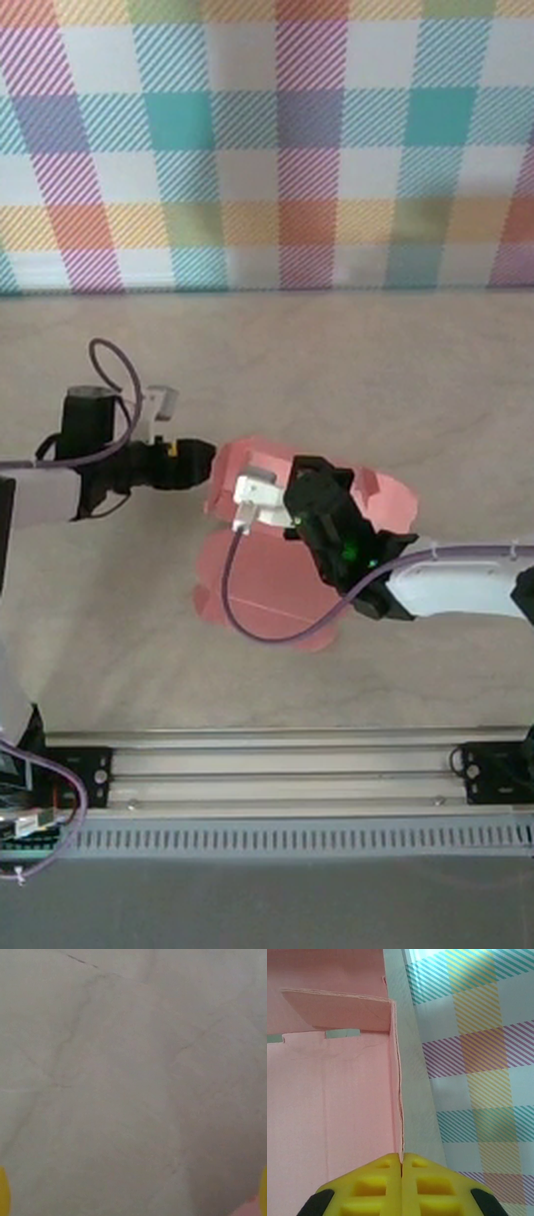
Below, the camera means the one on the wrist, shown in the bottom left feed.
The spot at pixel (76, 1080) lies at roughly 15.8 centimetres from the camera.
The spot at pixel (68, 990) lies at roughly 16.9 centimetres from the camera.
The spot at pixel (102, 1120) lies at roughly 16.0 centimetres from the camera.
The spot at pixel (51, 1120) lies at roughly 14.7 centimetres from the camera.
